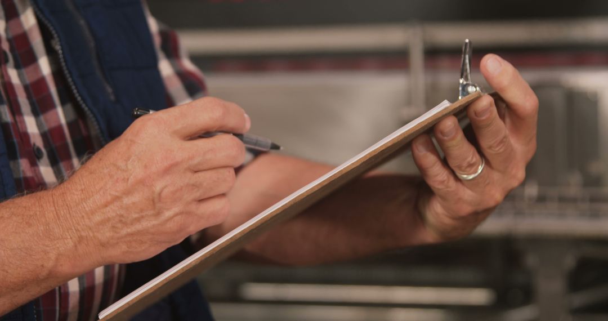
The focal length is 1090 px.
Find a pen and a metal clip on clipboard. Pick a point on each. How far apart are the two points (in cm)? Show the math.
Pen: pixel (243, 137), depth ≈ 88.6 cm
Metal clip on clipboard: pixel (466, 73), depth ≈ 85.0 cm
Offset across the image ≈ 18.3 cm
Depth offset = 88.6 − 85.0 = 3.6 cm
Distance = √(offset across the image² + depth offset²) = √(18.3² + 3.6²) = 18.7 cm
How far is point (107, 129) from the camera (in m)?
0.987
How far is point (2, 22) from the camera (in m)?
0.973
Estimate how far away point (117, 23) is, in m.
1.063
